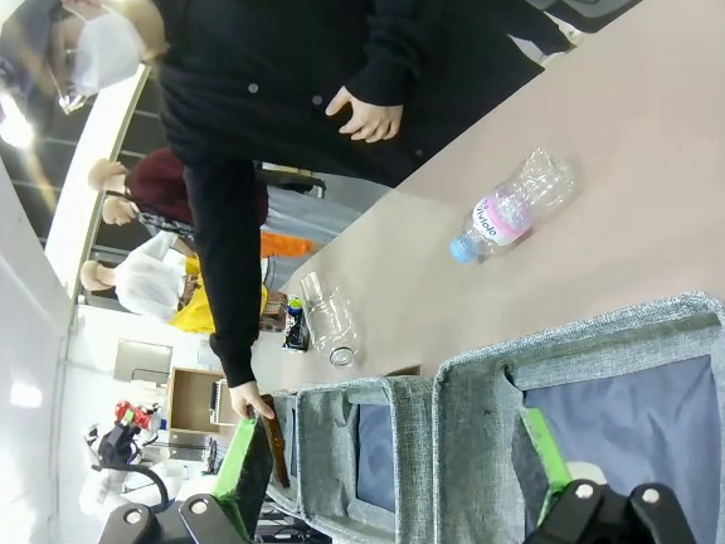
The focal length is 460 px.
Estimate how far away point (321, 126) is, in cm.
69.5
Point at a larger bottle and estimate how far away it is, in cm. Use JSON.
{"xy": [541, 185], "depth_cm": 41.7}
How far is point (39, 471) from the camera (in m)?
3.228
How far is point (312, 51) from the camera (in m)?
0.591
